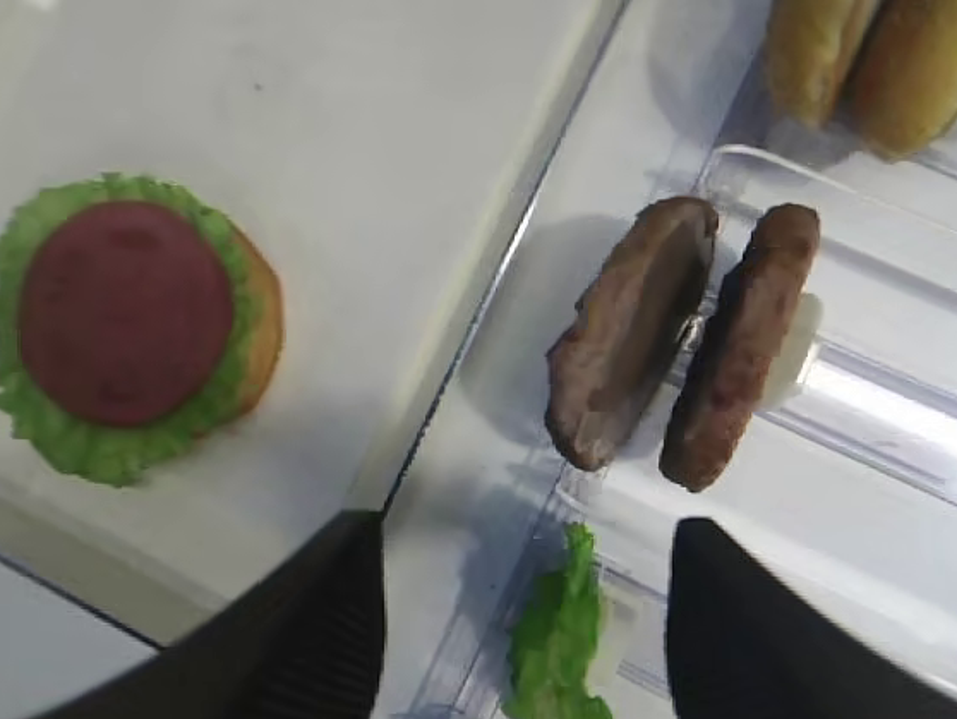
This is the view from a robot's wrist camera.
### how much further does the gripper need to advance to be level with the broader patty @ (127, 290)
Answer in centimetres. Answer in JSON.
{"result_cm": 19.4}

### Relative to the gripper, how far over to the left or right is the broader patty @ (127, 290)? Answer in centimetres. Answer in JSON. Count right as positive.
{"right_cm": -14.7}

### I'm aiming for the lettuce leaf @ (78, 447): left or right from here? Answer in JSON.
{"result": "left"}

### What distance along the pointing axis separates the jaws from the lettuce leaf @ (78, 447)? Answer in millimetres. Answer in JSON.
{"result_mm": 180}

